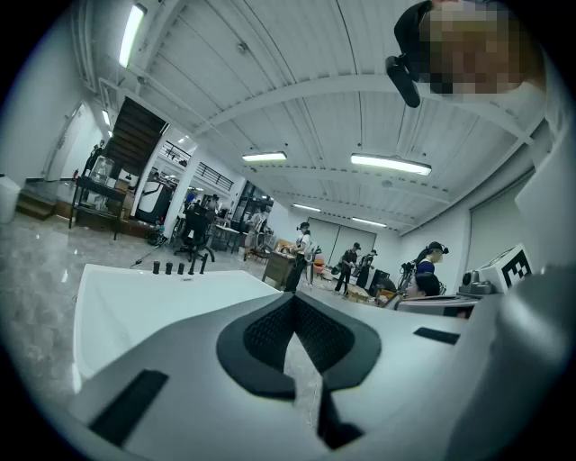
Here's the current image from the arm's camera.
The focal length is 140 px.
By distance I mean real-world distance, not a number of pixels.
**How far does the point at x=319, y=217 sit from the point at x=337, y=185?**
The distance is about 7.5 feet.

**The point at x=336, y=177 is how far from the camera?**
Its depth is about 9.3 feet.

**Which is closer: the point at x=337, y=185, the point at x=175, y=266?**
The point at x=175, y=266 sits closer.

